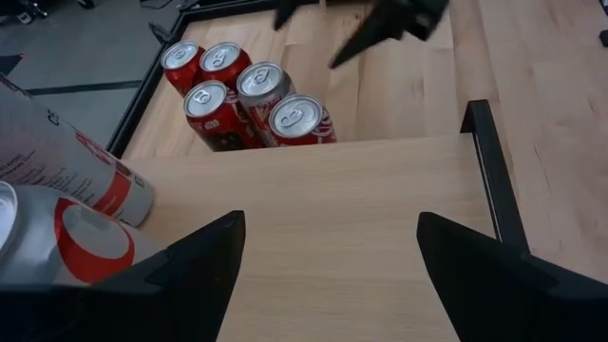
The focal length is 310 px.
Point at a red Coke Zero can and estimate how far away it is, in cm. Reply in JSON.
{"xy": [300, 120], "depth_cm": 30.0}
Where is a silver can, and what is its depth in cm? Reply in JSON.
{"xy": [68, 246], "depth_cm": 12.4}
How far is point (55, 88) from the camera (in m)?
2.301
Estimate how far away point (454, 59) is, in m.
0.449
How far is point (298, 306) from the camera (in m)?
0.191
